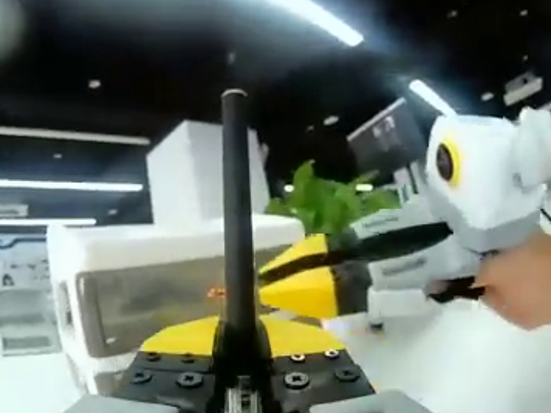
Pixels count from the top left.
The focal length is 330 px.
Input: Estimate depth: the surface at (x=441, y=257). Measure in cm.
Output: 16.6
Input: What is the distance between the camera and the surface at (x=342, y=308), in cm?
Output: 17.1
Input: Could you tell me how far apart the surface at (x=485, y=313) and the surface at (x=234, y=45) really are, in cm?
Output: 285.7
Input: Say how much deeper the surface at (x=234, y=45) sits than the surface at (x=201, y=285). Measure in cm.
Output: 245.5
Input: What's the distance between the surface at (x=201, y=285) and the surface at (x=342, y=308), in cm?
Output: 11.3
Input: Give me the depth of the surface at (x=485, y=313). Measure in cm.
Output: 46.6
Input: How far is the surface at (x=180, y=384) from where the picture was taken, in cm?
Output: 6.8
